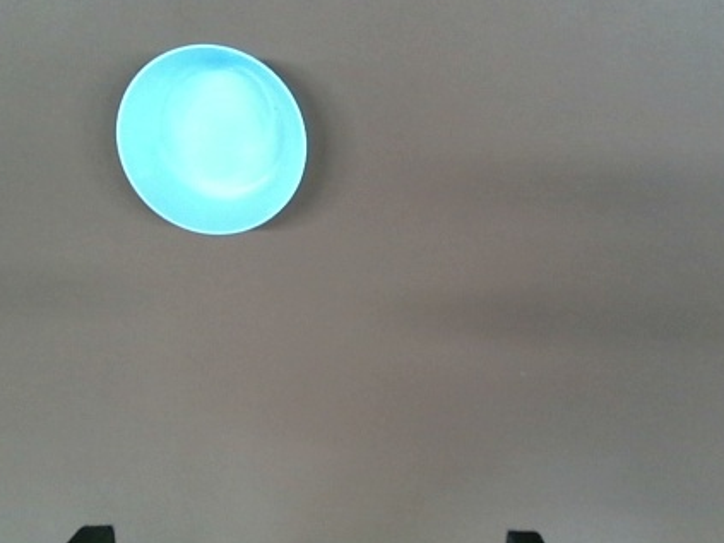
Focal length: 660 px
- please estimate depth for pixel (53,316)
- Approximately 50.8 centimetres.
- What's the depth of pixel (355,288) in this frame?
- Approximately 51.0 centimetres.
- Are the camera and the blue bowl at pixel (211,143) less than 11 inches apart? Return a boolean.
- False
